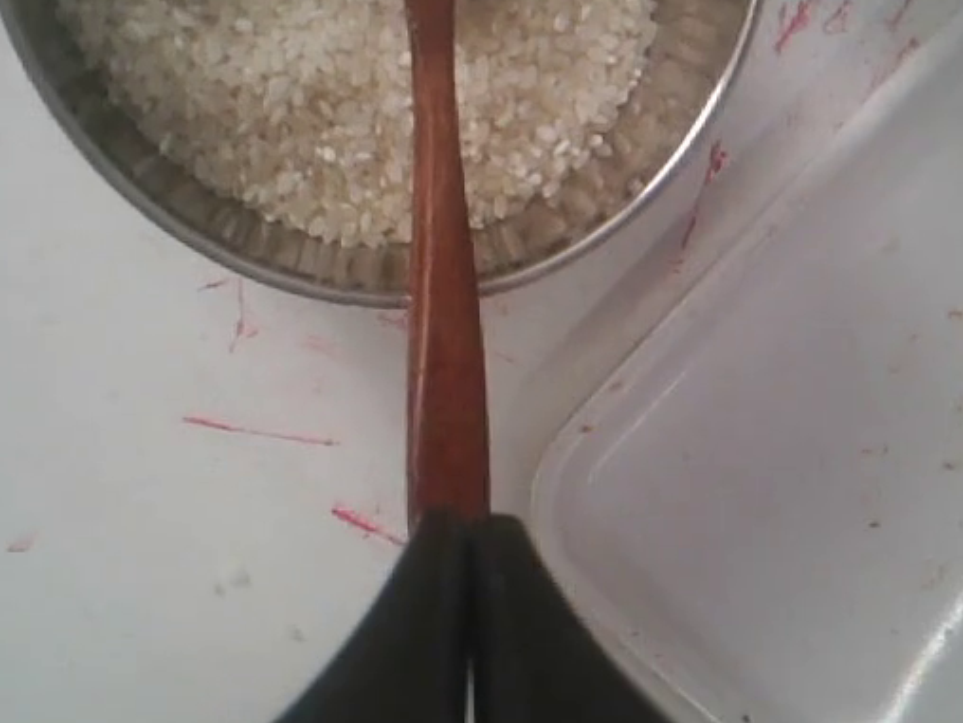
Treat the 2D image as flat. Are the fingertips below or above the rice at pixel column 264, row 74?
below
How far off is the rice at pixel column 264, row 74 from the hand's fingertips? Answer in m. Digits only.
0.122
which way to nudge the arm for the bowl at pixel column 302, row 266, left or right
left
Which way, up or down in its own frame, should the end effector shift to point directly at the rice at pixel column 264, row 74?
up
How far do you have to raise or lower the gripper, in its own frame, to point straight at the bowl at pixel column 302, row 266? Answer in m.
0.029 up
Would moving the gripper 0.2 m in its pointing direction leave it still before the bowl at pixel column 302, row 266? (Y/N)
N
